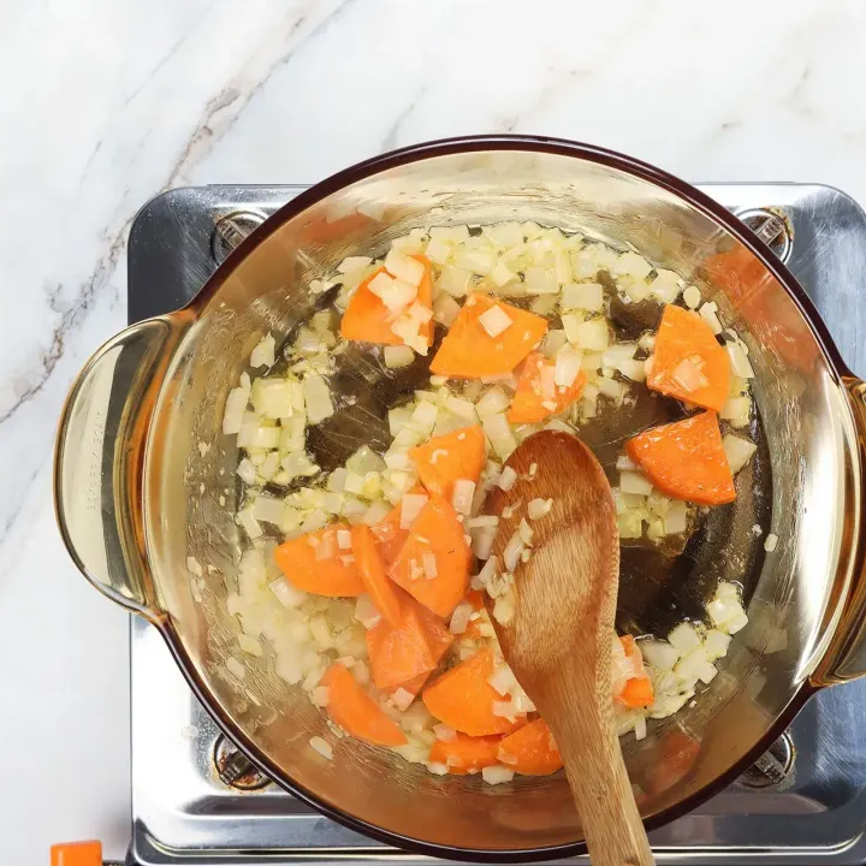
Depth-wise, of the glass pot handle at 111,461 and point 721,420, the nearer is the glass pot handle at 111,461.
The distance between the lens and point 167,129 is 508 mm.
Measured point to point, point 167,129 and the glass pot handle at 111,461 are 165 mm apart.
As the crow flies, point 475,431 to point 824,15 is 220 mm.
